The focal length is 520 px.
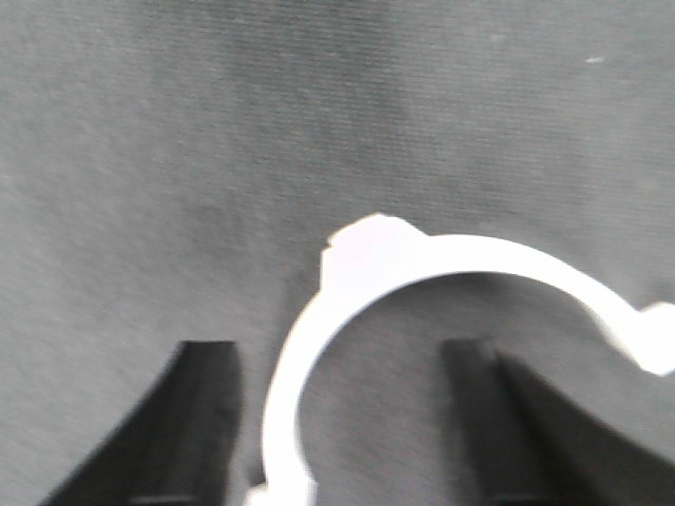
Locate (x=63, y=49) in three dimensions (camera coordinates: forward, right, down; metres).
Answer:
(0.153, -0.079, -0.055)

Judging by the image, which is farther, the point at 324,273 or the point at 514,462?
the point at 324,273

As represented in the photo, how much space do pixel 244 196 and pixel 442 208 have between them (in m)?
0.060

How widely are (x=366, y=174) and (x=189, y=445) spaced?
9.6 centimetres

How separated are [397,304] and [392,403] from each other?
3.3 centimetres

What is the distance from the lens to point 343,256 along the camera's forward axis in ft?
0.511

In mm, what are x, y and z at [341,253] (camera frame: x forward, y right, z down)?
(156, 1, 5)

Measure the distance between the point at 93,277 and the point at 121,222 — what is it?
2.1cm

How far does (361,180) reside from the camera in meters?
0.155

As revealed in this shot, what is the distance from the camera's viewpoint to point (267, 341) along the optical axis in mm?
167

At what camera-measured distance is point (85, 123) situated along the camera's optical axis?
157mm

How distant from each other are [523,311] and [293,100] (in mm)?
94

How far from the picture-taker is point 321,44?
148 mm

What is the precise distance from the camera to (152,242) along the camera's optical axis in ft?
0.536

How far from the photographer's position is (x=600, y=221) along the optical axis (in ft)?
0.502

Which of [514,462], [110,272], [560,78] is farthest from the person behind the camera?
[110,272]

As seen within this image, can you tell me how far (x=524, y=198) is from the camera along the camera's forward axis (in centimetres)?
15.3

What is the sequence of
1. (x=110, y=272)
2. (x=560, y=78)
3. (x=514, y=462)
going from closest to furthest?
1. (x=514, y=462)
2. (x=560, y=78)
3. (x=110, y=272)

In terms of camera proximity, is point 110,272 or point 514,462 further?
point 110,272

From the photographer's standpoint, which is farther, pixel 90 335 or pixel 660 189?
pixel 90 335

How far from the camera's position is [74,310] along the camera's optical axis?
0.170 m

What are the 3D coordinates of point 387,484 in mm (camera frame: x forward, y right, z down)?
(175, 17, 83)

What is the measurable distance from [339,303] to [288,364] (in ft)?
0.075
